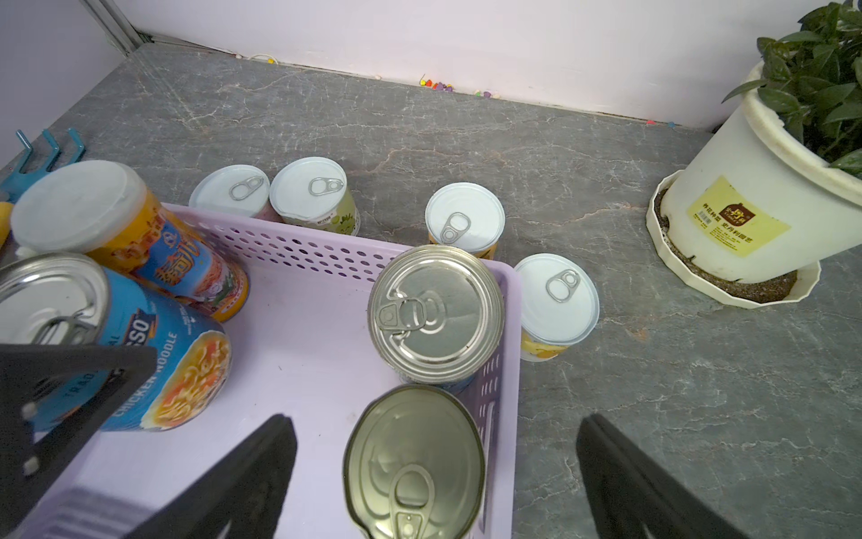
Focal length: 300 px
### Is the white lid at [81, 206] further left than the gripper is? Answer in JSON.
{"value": true}

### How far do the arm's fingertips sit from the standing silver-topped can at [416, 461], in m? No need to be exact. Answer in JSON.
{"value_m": 0.08}

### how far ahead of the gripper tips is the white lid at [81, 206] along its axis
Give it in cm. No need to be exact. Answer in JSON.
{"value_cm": 11}

